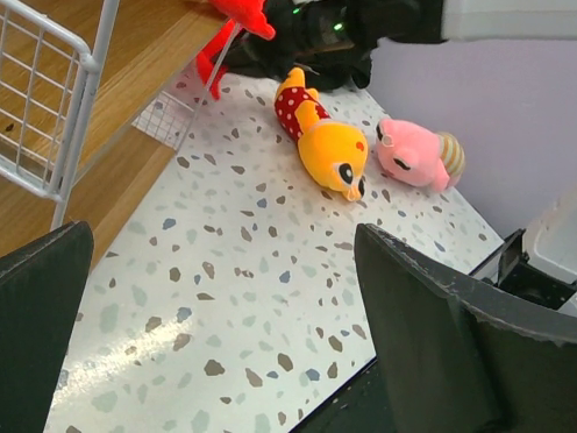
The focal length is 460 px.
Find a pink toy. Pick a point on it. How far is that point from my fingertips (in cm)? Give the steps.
Where the fingertips would meet: at (222, 232), depth ≈ 14.8 cm
Pink toy: at (417, 156), depth ≈ 68.9 cm
Ahead = object depth − fingertip depth = 68.9 − 14.8 = 54.1 cm
Right of the fingertips ≈ 26.7 cm
Down from the fingertips ≈ -2.6 cm
Distance = √(ahead² + right² + down²) = √(54.1² + 26.7² + (-2.6)²) = 60.4 cm
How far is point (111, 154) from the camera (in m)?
0.508
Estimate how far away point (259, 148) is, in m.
0.651
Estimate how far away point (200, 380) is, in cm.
40.2
